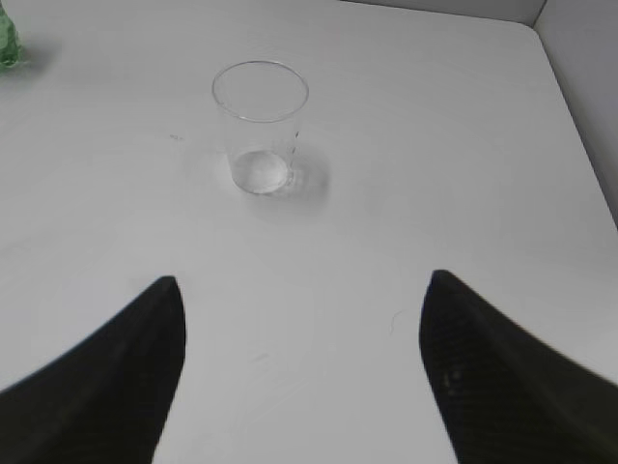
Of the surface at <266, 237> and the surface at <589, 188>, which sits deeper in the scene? Looks like the surface at <589, 188>.
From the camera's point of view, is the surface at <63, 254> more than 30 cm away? yes
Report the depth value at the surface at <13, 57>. Close to 47.0 cm.
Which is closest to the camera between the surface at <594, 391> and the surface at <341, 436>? Pretty sure it's the surface at <594, 391>.
